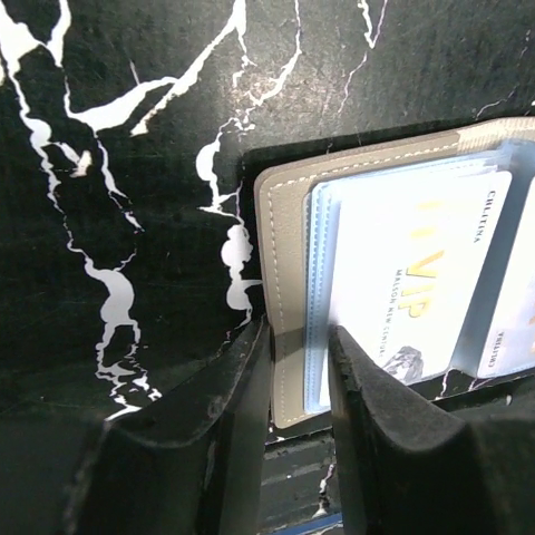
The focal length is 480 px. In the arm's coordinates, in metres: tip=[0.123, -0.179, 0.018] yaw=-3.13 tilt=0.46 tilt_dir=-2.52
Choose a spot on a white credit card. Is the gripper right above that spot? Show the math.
White credit card: pixel (416, 229)
Where the gripper would land: (296, 329)
Error right in the image ≈ 0.034 m
Error up in the image ≈ 0.032 m
Image right, in the arm's axes = (cos(yaw), sin(yaw)) = (cos(-3.13), sin(-3.13)) = (-1.000, -0.012)
Image up, in the arm's axes = (-sin(yaw), cos(yaw)) = (0.012, -1.000)
Move = error right * image right + error up * image up = 0.034 * (-1.000, -0.012) + 0.032 * (0.012, -1.000) = (-0.034, -0.032) m
Target = tip + move = (0.123, -0.179) + (-0.034, -0.032) = (0.089, -0.211) m
Length of the move = sqrt((-0.034)^2 + (-0.032)^2) = 0.047 m
Lined up (within 0.02 m)? 0.047 >= 0.02, so no
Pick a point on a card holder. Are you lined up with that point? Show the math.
Card holder: pixel (284, 184)
Where the gripper would land: (296, 329)
Error right in the image ≈ -0.003 m
Error up in the image ≈ 0.050 m
Image right, in the arm's axes = (cos(yaw), sin(yaw)) = (cos(-3.13), sin(-3.13)) = (-1.000, -0.012)
Image up, in the arm's axes = (-sin(yaw), cos(yaw)) = (0.012, -1.000)
Move = error right * image right + error up * image up = -0.003 * (-1.000, -0.012) + 0.050 * (0.012, -1.000) = (0.004, -0.050) m
Target = tip + move = (0.123, -0.179) + (0.004, -0.050) = (0.127, -0.229) m
Length of the move = sqrt(0.004^2 + (-0.050)^2) = 0.050 m
Lined up (within 0.02 m)? 0.050 >= 0.02, so no
